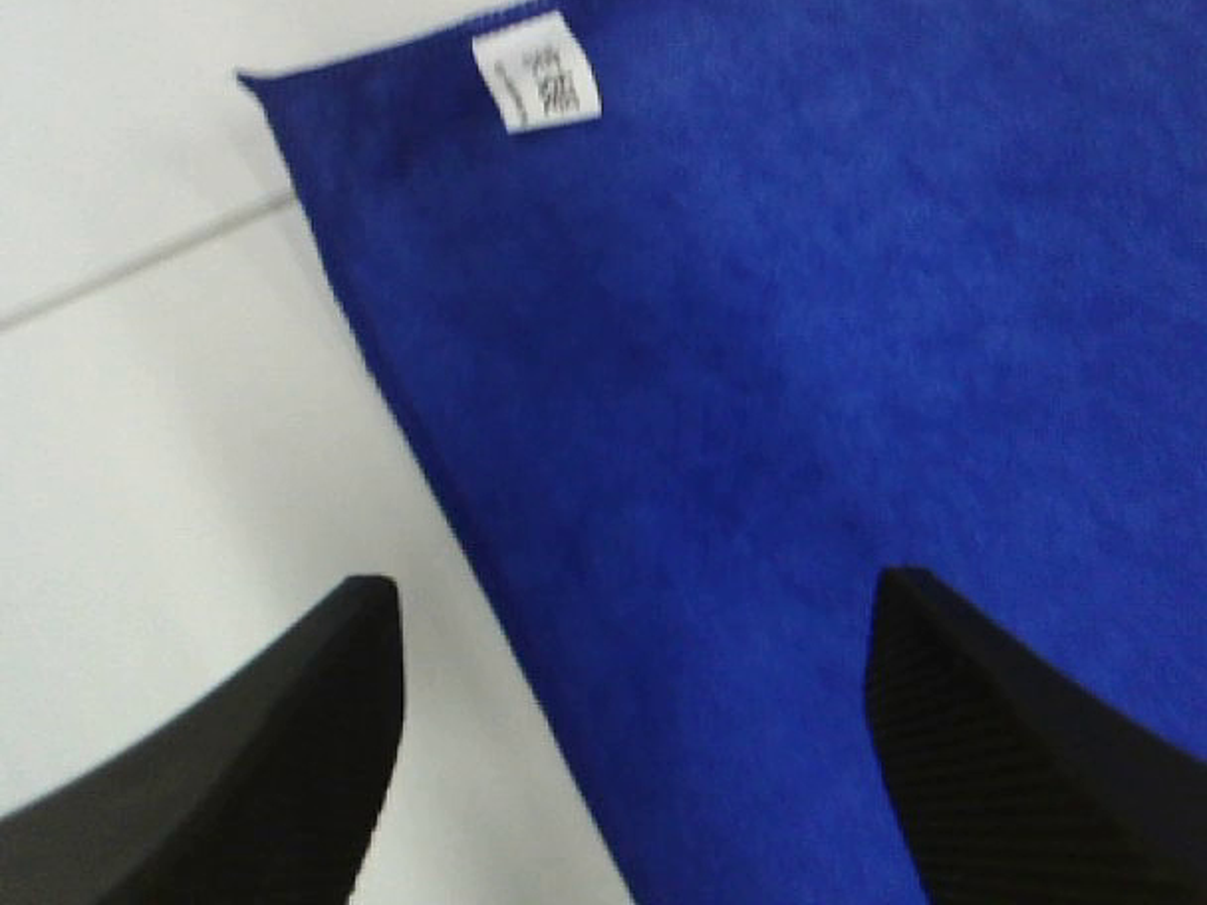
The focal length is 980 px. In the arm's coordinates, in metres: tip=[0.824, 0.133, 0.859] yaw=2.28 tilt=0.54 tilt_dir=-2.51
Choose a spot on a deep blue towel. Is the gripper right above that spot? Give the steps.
Deep blue towel: at (888, 278)
Going straight down, the gripper lands at: (593, 596)
Gap right in the picture ≈ 0.081 m
Gap up in the picture ≈ 0.088 m
Picture right, in the arm's axes = (cos(yaw), sin(yaw)) = (cos(2.28), sin(2.28)) = (-0.651, 0.759)
Picture up, in the arm's axes = (-sin(yaw), cos(yaw)) = (-0.759, -0.651)
Move = gap right * picture right + gap up * picture up = 0.081 * (-0.651, 0.759) + 0.088 * (-0.759, -0.651) = (-0.120, 0.004) m
Goal = tip + move = (0.824, 0.133) + (-0.120, 0.004) = (0.704, 0.137) m
Length of the move = sqrt((-0.120)^2 + 0.004^2) = 0.120 m
Lined up (within 0.02 m)? 0.120 >= 0.02, so no
